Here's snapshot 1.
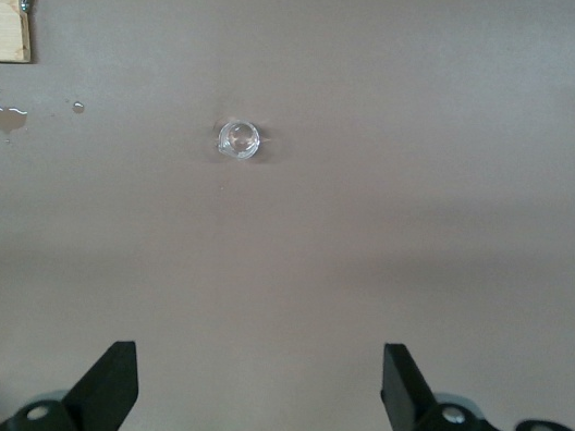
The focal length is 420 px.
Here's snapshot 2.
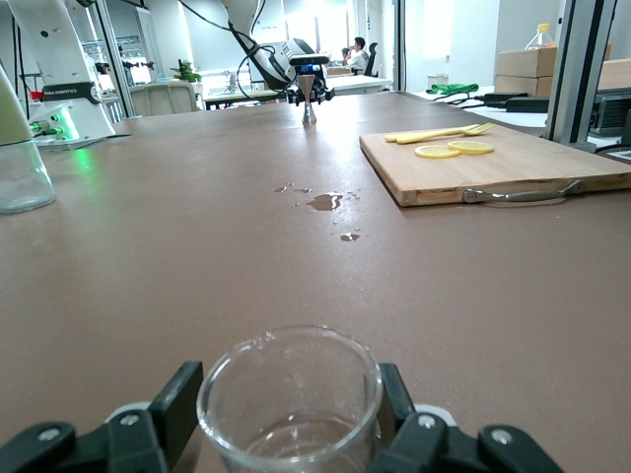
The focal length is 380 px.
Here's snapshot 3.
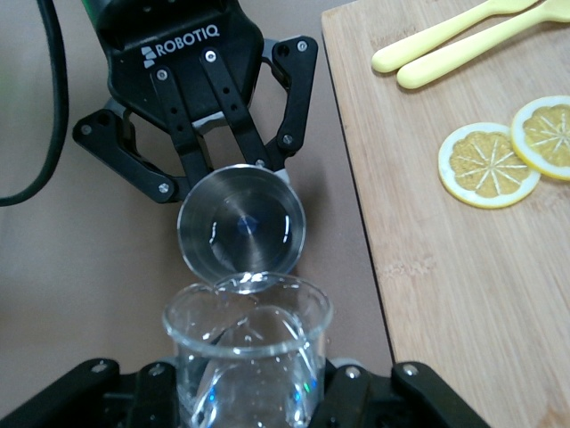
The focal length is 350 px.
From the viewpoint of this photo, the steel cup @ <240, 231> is 159mm away.
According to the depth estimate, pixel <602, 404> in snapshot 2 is 152mm from the camera.
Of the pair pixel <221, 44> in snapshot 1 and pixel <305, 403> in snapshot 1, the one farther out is pixel <305, 403> in snapshot 1.
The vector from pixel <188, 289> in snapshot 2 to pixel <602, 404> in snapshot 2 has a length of 237mm.
